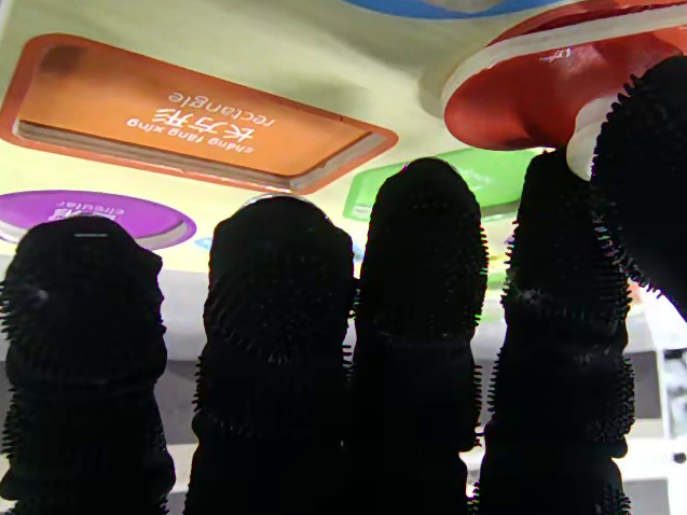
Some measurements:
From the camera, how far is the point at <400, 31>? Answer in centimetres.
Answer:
Depth: 8.0 centimetres.
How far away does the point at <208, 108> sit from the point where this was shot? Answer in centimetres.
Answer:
Approximately 9.7 centimetres.
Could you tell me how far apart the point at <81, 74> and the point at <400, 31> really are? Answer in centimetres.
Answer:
4.6 centimetres or so.
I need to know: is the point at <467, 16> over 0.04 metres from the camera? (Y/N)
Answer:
Y.
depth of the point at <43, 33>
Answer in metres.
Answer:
Depth: 0.078 metres.
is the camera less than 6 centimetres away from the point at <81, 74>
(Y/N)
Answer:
N.
